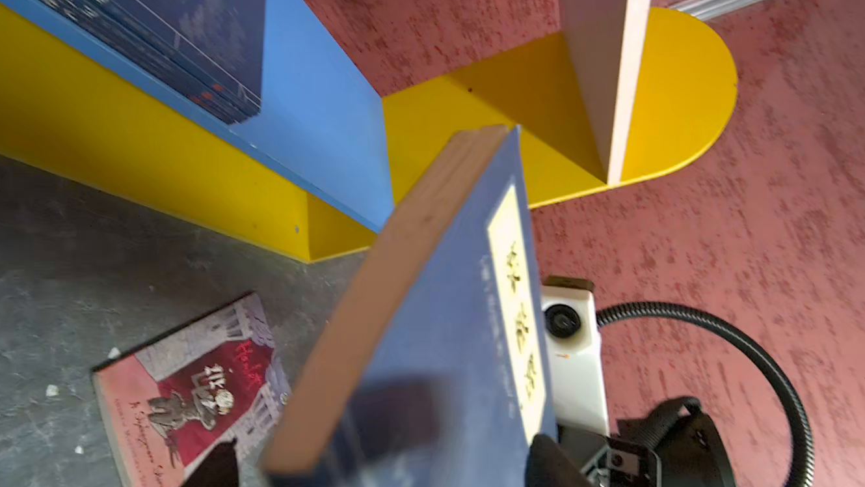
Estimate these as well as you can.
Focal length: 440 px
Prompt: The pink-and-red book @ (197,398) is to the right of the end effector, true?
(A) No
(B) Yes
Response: A

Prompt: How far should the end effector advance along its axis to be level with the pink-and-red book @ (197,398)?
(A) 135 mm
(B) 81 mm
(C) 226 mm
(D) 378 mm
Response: C

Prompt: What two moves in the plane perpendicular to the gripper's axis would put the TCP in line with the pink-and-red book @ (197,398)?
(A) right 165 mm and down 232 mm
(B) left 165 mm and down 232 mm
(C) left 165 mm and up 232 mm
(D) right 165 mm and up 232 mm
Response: B

